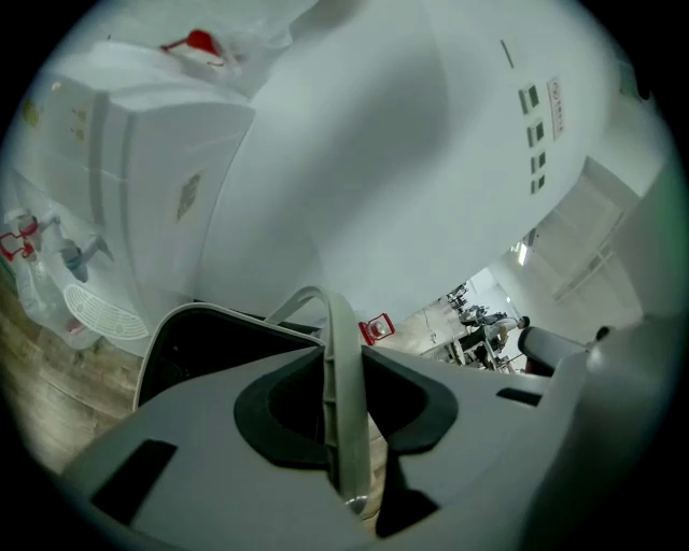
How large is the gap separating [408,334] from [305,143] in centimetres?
207.3

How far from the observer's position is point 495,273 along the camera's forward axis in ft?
11.510

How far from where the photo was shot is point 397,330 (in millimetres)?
1717

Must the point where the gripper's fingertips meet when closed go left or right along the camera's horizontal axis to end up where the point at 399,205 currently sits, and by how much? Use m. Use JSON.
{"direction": "right", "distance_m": 0.139}

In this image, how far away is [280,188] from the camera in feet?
1.020

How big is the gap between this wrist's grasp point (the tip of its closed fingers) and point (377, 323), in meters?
0.575

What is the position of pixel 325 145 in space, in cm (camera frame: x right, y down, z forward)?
(-3.6, -24.5, 26.4)

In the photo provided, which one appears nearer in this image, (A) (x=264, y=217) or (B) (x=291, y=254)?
(A) (x=264, y=217)

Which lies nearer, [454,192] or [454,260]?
[454,192]

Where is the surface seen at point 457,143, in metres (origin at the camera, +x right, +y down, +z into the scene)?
(0.271, -0.312, 0.280)

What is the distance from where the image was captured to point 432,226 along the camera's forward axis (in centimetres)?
47.2

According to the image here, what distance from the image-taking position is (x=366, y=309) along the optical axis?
2.690 feet

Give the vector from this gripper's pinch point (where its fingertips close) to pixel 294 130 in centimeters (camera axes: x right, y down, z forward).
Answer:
(-9.8, -31.3, 12.2)

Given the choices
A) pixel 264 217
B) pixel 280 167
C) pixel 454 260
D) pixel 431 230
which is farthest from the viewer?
pixel 454 260

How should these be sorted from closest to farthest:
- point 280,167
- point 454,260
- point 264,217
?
point 280,167 < point 264,217 < point 454,260

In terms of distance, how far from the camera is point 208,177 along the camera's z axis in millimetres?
185

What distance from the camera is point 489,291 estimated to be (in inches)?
141.41

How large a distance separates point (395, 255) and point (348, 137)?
38.9 centimetres

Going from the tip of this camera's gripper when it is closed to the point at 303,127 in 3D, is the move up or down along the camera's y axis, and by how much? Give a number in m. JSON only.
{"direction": "up", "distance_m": 0.318}

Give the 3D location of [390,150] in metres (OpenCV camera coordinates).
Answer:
(0.097, -0.260, 0.287)

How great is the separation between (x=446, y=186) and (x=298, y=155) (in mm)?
380

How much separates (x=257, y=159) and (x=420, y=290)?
829mm

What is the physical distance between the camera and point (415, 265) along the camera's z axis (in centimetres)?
61.3

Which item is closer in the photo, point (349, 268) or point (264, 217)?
point (264, 217)

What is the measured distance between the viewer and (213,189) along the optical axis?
250 millimetres

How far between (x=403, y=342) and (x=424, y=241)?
148.0 cm

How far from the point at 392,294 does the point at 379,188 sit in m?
0.520
